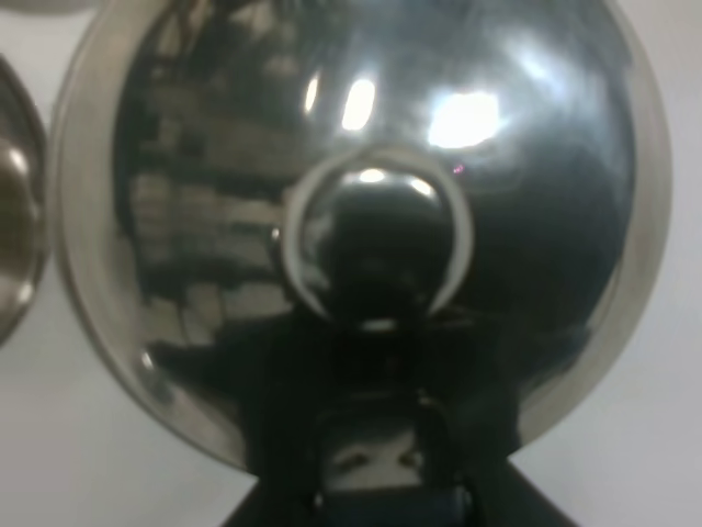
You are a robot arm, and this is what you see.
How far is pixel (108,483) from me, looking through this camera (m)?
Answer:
0.251m
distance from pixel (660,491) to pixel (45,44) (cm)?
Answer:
25.8cm
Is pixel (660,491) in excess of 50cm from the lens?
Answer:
no
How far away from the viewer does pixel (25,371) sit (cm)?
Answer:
21.1cm
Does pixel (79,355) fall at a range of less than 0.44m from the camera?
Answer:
yes
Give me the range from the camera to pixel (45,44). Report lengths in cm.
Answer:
19.1cm
